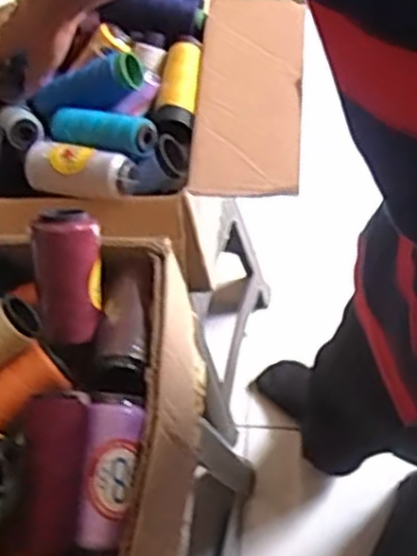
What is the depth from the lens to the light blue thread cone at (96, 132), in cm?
75.3
